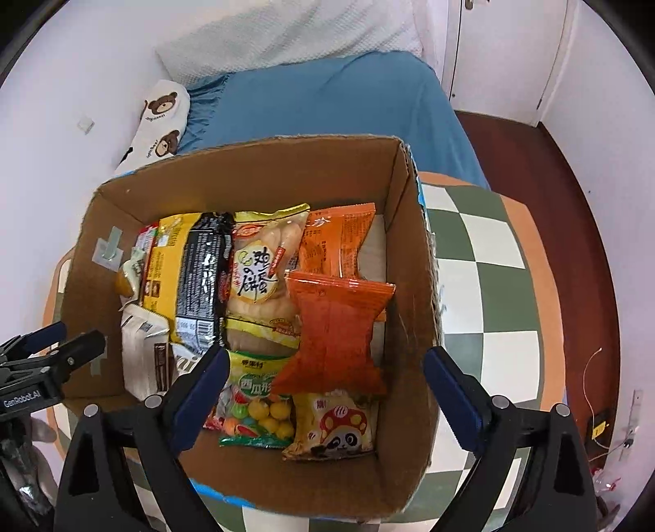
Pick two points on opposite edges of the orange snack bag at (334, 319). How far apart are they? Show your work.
Real size ≈ 8.8 cm
Edges: (328, 391), (338, 278)
Size in pixels = √((338 − 328)² + (391 − 278)²) = 113 px
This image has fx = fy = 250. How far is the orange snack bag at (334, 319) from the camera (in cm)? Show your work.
Distance = focal length × real size ÷ size in pixels = 250 × 8.8 ÷ 113 = 19.5 cm
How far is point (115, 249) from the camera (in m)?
0.24
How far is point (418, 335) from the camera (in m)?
0.15
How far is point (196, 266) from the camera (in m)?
0.23
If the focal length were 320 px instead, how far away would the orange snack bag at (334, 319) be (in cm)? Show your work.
Distance = focal length × real size ÷ size in pixels = 320 × 8.8 ÷ 113 = 24.9 cm
